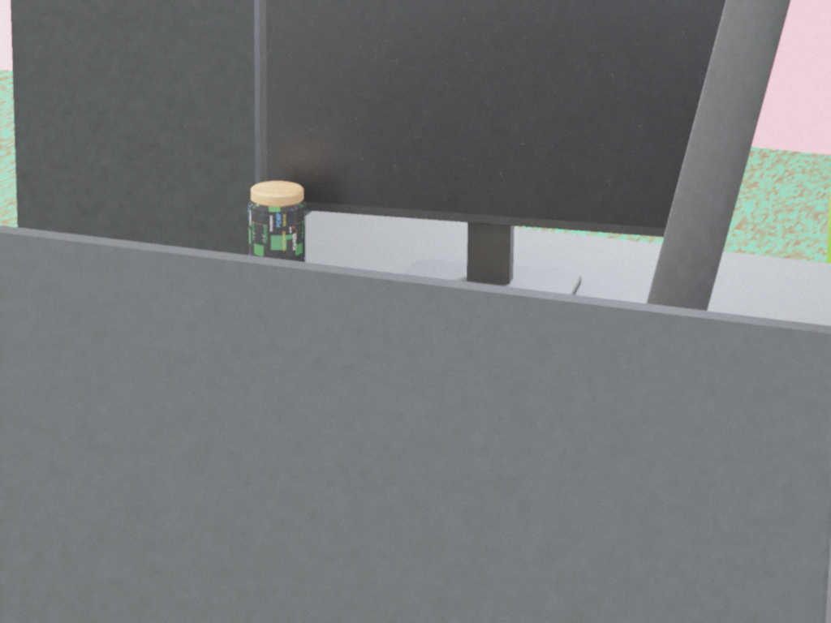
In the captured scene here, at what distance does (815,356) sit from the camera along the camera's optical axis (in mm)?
2532

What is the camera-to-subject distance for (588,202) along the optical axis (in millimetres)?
3670

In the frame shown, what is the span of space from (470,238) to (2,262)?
105.6cm

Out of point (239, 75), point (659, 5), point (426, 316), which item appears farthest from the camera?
point (239, 75)

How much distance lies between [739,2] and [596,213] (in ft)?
2.135

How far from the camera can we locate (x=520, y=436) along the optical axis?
264.9cm

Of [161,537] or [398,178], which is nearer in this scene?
[161,537]

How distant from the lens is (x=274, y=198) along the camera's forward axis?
3.645 meters

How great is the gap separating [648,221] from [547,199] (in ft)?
0.421

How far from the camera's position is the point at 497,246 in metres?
3.724

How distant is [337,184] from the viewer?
3732 millimetres

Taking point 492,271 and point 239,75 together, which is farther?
point 239,75

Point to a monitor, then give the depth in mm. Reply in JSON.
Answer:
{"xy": [485, 116], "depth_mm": 3663}

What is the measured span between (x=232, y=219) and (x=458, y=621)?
5.438 ft

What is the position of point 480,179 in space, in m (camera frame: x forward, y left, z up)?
(3.690, -0.081, 0.163)

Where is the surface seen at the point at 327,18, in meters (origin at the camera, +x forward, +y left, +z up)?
(3.667, 0.108, 0.361)

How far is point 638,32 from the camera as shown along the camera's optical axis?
358.9 cm

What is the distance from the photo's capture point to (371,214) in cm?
373.6
